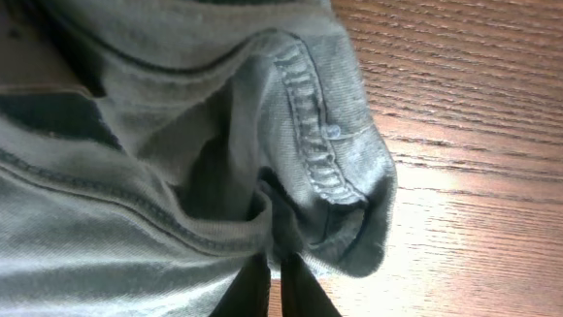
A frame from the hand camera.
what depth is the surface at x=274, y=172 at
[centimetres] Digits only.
10.4
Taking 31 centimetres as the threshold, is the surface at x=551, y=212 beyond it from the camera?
Nope
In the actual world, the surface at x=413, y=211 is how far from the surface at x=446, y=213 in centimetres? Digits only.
1.3
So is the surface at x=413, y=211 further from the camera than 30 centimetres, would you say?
Nope
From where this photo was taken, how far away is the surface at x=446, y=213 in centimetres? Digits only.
13.0
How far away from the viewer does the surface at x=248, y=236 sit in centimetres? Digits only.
10.5
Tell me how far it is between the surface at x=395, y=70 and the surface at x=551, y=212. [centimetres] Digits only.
9.3
